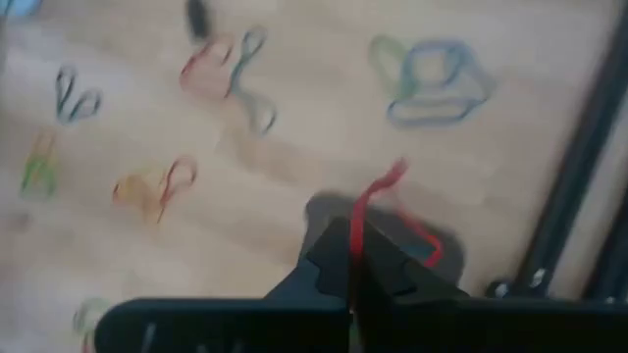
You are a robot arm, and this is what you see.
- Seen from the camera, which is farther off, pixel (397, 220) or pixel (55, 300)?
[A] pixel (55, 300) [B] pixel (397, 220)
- [A] pixel (55, 300)
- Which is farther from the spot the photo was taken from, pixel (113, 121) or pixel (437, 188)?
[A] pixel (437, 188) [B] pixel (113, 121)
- [B] pixel (113, 121)
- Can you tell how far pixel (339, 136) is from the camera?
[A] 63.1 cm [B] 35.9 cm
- [B] 35.9 cm
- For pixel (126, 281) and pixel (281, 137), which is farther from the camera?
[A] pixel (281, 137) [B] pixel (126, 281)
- [B] pixel (126, 281)
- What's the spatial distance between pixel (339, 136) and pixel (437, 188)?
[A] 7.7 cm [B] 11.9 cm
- [B] 11.9 cm
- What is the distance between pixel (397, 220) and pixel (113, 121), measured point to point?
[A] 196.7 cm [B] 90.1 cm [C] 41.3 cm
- [C] 41.3 cm
